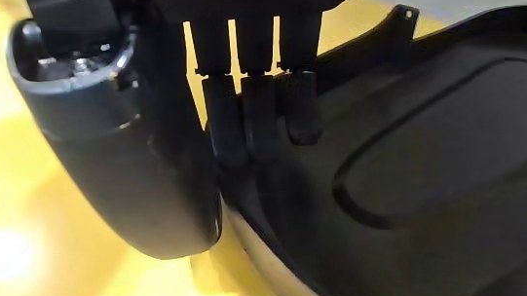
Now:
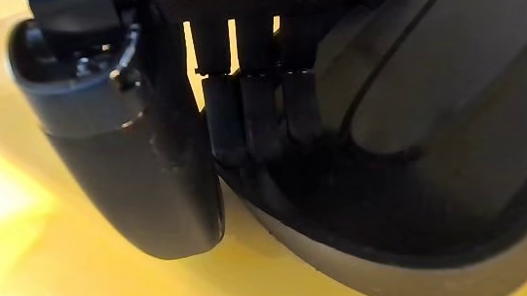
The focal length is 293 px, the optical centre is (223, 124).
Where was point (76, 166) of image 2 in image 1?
on the gripper
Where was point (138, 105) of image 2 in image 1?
on the gripper
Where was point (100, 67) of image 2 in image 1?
on the gripper
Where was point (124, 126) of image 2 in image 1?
on the gripper
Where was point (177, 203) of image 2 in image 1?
on the gripper
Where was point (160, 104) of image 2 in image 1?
on the gripper
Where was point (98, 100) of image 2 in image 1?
on the gripper
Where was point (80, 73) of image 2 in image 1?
on the gripper
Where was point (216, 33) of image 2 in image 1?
on the gripper
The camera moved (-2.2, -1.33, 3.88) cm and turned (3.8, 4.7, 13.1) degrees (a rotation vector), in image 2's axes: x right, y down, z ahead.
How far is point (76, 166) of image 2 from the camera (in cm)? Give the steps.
Same point in image 1: it moves with the camera, so can't triangulate
Depth by eye: about 6.4 cm
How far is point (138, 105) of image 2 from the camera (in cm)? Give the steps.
Same point in image 1: it moves with the camera, so can't triangulate
Depth by eye: about 6.0 cm
